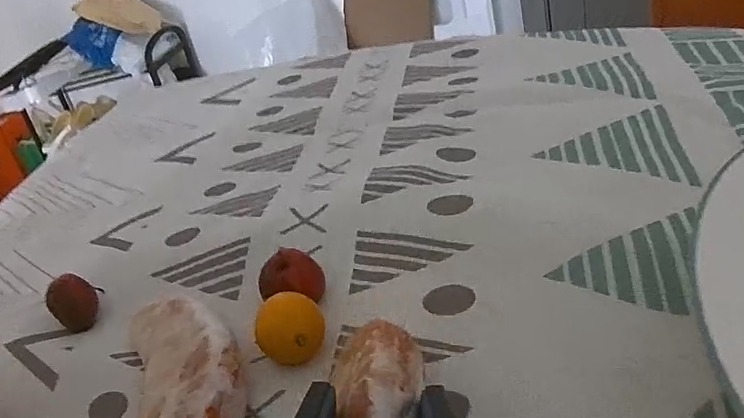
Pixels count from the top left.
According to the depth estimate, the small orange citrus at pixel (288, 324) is 21 cm from the camera.
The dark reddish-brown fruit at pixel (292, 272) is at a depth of 23 cm.
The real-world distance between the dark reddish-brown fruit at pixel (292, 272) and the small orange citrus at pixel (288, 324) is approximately 3 cm.
